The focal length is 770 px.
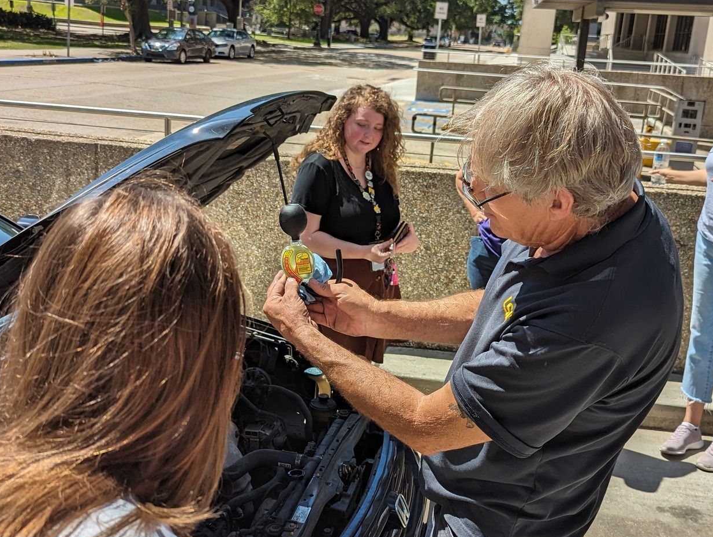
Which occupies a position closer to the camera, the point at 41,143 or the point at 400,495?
the point at 400,495

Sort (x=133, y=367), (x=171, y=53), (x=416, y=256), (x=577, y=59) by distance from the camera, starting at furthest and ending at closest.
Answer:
(x=171, y=53), (x=577, y=59), (x=416, y=256), (x=133, y=367)

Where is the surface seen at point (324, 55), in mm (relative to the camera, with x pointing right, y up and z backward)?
(-1877, 12510, -45187)

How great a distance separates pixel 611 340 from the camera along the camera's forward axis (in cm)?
159

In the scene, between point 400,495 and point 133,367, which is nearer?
point 133,367

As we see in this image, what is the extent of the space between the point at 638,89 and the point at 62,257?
18704 millimetres

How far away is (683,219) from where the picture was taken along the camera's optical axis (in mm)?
5058

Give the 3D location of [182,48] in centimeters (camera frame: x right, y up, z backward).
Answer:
(-688, 875, -3073)

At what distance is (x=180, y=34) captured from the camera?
102 feet

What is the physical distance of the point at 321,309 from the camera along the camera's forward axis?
7.73ft

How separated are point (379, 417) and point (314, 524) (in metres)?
0.62

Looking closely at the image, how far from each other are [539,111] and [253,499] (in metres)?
1.41

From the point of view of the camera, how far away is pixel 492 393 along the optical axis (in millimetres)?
1622

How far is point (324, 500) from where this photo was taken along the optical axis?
2366 millimetres

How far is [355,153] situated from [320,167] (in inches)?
8.2

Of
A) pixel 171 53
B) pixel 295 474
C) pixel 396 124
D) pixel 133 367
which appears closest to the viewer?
pixel 133 367

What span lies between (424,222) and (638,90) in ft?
47.0

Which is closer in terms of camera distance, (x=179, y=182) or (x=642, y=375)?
(x=642, y=375)

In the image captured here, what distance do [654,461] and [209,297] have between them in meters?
4.04

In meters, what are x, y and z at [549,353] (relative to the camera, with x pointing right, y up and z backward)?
(0.40, -0.18, -1.58)

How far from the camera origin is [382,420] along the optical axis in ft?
5.86

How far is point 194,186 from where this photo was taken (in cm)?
292

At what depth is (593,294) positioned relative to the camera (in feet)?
5.23
